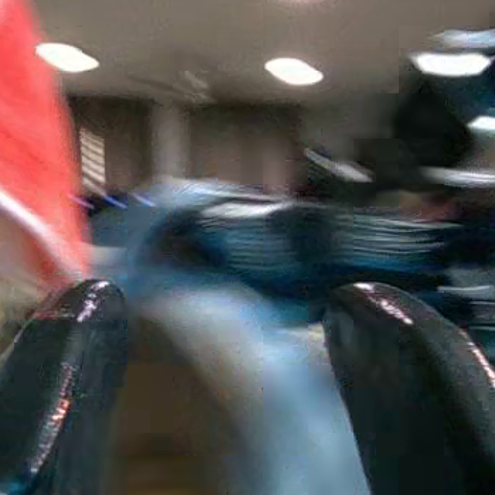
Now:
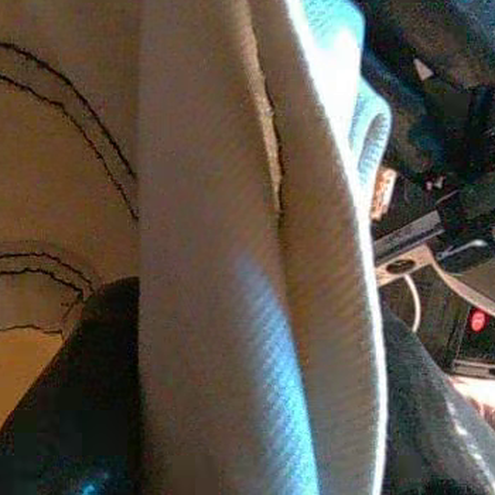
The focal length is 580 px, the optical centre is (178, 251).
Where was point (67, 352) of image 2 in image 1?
on the gripper
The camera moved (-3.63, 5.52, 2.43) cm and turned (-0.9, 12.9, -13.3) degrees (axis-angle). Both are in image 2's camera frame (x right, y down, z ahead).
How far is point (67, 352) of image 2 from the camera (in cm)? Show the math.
Same point in image 1: it moves with the camera, so can't triangulate
Estimated depth ~ 6.7 cm
